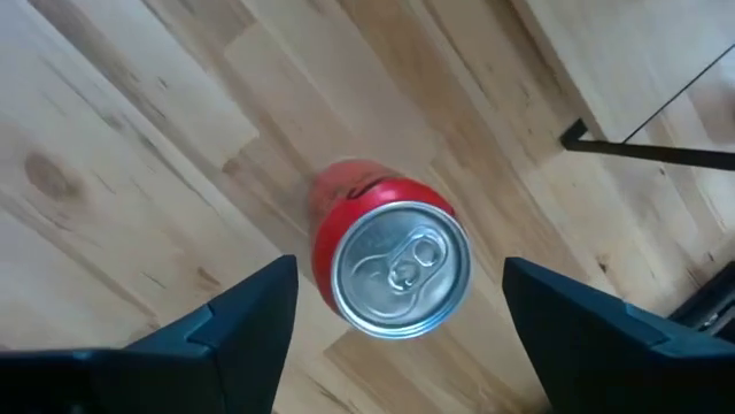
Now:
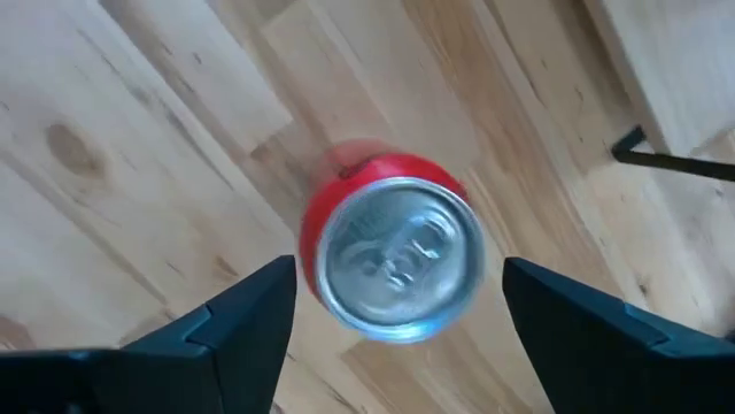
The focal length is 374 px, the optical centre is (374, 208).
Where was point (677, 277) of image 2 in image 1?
[633, 254]
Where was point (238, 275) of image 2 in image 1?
[220, 284]
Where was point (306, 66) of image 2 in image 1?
[267, 83]
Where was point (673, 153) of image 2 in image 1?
[610, 140]
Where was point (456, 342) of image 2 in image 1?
[432, 331]
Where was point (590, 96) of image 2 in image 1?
[536, 92]
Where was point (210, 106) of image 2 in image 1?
[180, 127]
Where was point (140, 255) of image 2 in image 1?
[124, 273]
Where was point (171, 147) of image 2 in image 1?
[146, 168]
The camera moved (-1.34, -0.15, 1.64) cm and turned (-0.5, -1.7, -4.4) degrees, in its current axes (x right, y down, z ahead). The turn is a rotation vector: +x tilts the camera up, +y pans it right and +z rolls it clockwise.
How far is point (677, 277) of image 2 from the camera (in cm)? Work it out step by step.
In image 1: (633, 254)
Lens distortion: small
With the camera's turn undone = (633, 254) rotated by (0.5, 1.7, 4.4) degrees = (645, 272)
Shift in x = 645 - 677 = -32 px
Pixels from centre = 645 - 374 = 271 px
Depth = (focal length × move right - pixels from centre × move ahead) / shift = (374 × (-1.34) - 271 × 1.64) / (-32) = (-501.16 - 444.44) / (-32) = -945.6 / (-32) = 29.6 cm
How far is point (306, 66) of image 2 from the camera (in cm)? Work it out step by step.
In image 1: (267, 83)
Lens distortion: small
With the camera's turn undone = (267, 83) rotated by (0.5, 1.7, 4.4) degrees = (289, 73)
Shift in x = 289 - 306 = -17 px
Pixels from centre = 289 - 374 = -85 px
Depth = (focal length × move right - pixels from centre × move ahead) / shift = (374 × (-1.34) - (-85) × 1.64) / (-17) = (-501.16 - (-139.4)) / (-17) = -361.76 / (-17) = 21.3 cm
